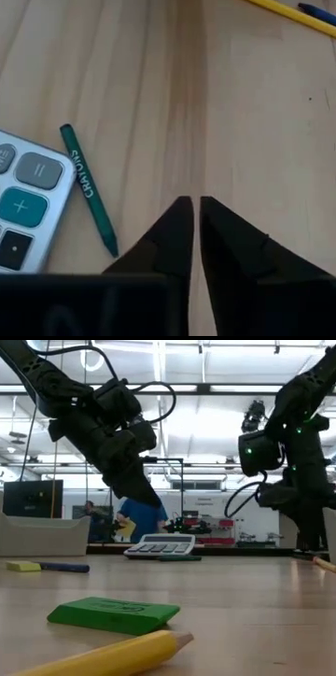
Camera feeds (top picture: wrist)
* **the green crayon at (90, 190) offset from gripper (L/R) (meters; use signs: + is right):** -0.058
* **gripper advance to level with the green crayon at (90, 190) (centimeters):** 7.6
